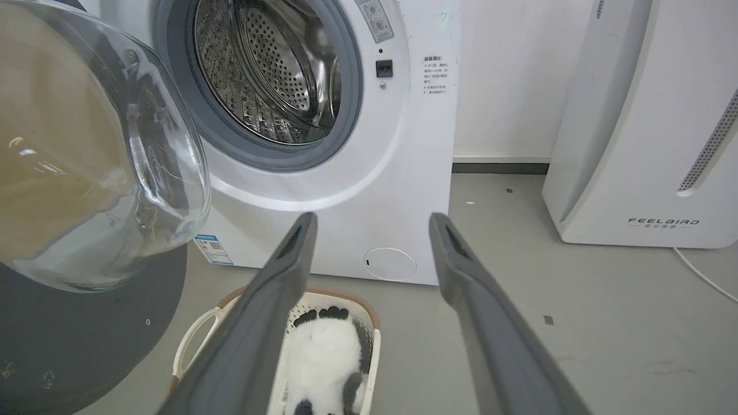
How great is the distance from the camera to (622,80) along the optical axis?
1.575ft

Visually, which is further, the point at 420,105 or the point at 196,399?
the point at 420,105

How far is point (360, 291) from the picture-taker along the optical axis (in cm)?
67.0

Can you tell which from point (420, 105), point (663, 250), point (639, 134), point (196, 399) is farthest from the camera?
point (663, 250)

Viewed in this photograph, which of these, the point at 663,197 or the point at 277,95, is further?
the point at 277,95

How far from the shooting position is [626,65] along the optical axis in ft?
1.525

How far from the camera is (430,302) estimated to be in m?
0.633

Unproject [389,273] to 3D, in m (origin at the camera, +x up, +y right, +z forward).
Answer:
(-0.153, 0.048, 0.632)

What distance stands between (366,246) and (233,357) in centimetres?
53.2

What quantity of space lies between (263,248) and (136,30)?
45.8 centimetres

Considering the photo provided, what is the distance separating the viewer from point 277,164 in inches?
20.57

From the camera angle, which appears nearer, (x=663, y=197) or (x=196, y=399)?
(x=196, y=399)

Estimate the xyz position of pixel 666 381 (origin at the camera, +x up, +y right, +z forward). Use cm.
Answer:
(-30.5, 51.6, 45.3)

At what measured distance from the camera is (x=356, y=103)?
0.419m

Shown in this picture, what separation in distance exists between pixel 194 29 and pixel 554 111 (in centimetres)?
91.0

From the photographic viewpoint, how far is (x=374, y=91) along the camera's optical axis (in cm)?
40.5

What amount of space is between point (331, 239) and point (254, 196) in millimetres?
180

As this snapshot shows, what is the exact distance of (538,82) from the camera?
0.777 metres

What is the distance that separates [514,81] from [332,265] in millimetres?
707

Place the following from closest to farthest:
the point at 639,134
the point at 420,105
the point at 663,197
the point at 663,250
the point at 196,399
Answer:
1. the point at 196,399
2. the point at 420,105
3. the point at 639,134
4. the point at 663,197
5. the point at 663,250

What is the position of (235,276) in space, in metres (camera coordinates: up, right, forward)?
(-0.192, -0.352, 0.749)

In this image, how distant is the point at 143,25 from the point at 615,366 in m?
0.968

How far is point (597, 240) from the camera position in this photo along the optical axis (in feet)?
2.215
